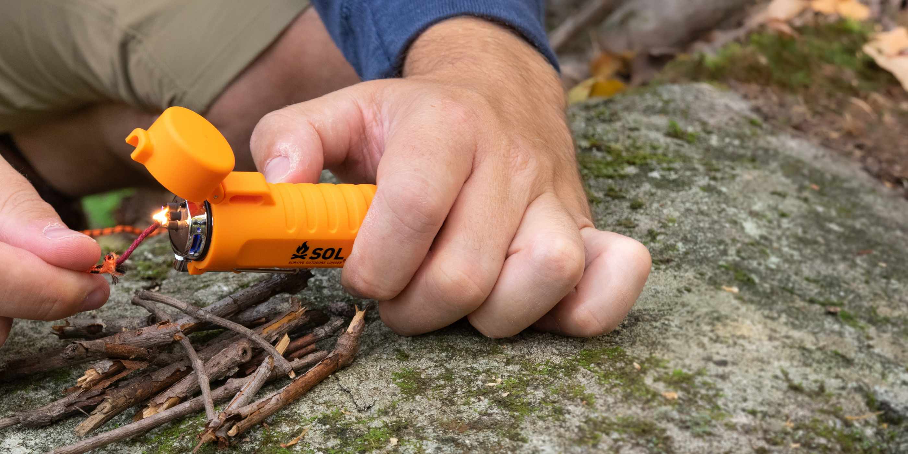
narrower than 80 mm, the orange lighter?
Yes
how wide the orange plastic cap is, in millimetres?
34
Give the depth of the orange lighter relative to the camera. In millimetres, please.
342
